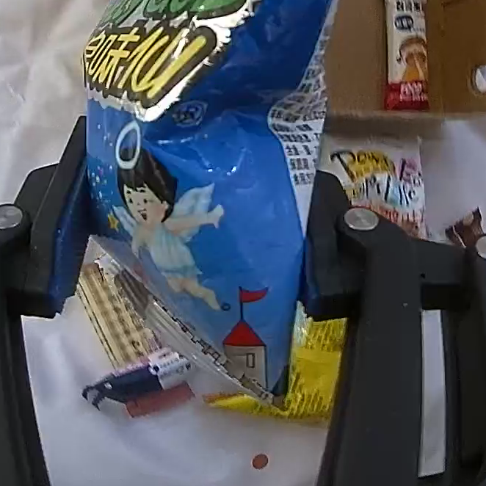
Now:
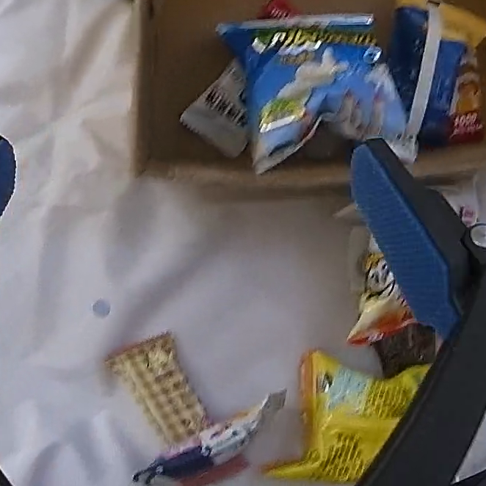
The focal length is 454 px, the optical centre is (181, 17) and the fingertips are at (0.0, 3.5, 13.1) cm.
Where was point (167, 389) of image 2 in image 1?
[118, 309]
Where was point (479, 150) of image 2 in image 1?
[422, 117]
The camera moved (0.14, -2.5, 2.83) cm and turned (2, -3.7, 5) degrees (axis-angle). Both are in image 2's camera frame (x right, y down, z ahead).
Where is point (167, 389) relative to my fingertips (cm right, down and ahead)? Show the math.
Same point in image 1: (118, 309)
Lens distortion: too large to triangulate
Depth ≈ 17.6 cm
Right of the camera ≈ -0.7 cm
Down from the camera ≈ 19.3 cm
Offset = (right, down, depth) − fingertips = (-0.7, 19.3, 17.6) − (0.0, 3.5, 13.1) = (-0.7, 15.8, 4.5) cm
Would closing now pinch that exact spot? no
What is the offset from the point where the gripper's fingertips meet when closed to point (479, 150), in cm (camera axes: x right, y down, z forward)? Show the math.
Same point in image 1: (422, 117)
Lens distortion: too large to triangulate
Depth ≈ 23.5 cm
Right of the camera ≈ 19.1 cm
Down from the camera ≈ 8.5 cm
Offset = (right, down, depth) − fingertips = (19.1, 8.5, 23.5) − (0.0, 3.5, 13.1) = (19.1, 5.0, 10.4) cm
Would closing now pinch that exact spot? no
